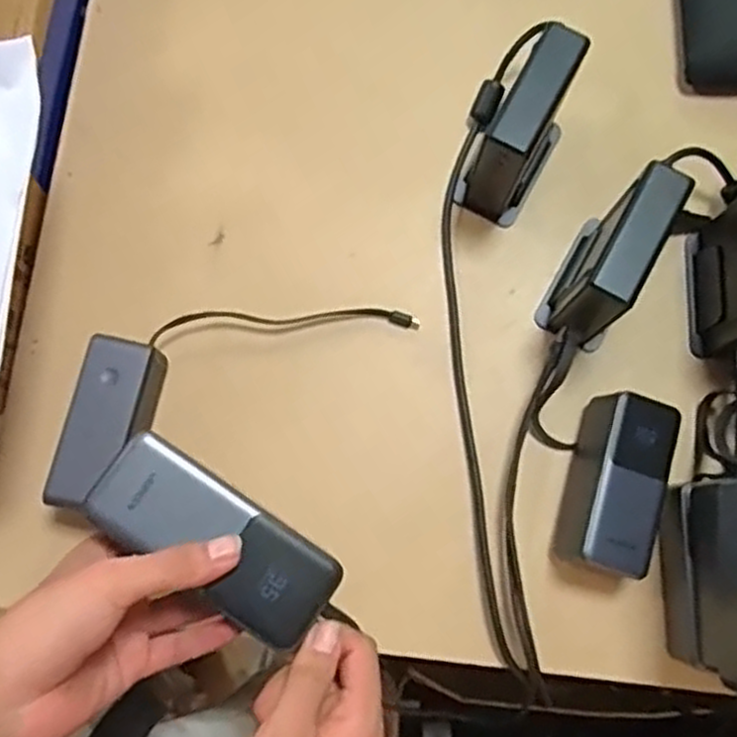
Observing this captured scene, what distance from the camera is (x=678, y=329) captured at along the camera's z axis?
0.646 meters

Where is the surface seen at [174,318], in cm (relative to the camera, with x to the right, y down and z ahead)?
(-15.3, -3.9, 61.0)

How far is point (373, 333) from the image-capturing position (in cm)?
63.1

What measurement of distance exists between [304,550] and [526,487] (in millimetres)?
272

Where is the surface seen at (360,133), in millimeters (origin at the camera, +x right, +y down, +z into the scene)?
(-7, -202, 664)

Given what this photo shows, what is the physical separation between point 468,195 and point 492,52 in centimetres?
13.4

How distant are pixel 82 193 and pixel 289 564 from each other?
413 mm

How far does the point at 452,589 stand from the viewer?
2.002 ft

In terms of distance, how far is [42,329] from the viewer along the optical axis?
24.43 inches

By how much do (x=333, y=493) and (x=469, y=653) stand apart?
164 mm

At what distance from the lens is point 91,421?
55.7cm

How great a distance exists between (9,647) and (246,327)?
327mm

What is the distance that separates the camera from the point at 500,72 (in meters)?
0.664

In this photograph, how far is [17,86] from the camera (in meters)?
0.525

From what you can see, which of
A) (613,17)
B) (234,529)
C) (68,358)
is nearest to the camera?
(234,529)

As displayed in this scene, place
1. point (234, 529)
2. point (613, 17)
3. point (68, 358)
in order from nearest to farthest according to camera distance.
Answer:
1. point (234, 529)
2. point (68, 358)
3. point (613, 17)

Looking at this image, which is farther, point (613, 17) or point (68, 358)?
point (613, 17)

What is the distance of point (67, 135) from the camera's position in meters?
0.657

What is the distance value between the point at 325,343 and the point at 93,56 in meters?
0.326

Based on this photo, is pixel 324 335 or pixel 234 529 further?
pixel 324 335

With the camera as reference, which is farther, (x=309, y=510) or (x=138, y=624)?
(x=309, y=510)

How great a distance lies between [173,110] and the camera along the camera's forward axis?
0.667 meters

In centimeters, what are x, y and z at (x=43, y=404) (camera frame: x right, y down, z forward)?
(-25.4, 2.8, 60.3)
